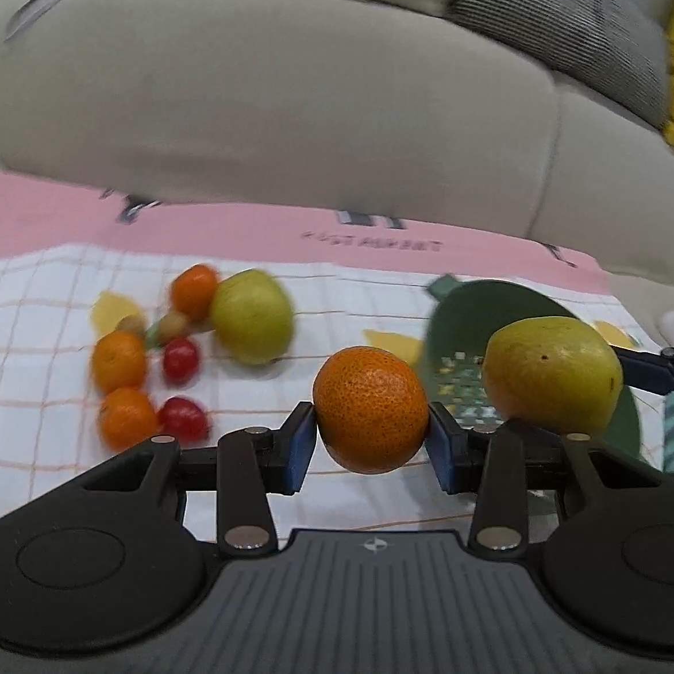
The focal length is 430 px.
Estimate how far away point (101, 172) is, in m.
0.414
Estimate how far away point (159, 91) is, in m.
0.394
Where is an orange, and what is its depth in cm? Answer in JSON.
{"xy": [370, 400], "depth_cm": 12.6}
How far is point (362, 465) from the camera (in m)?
0.127
